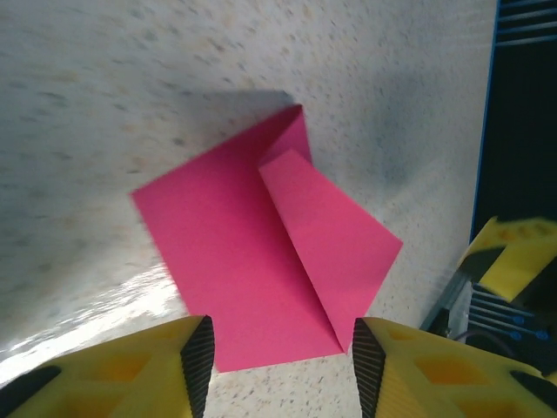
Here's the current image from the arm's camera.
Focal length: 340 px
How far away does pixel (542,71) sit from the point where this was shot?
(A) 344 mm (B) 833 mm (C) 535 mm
C
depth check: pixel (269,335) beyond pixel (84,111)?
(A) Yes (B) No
A
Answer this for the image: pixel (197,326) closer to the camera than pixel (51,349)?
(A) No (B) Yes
B
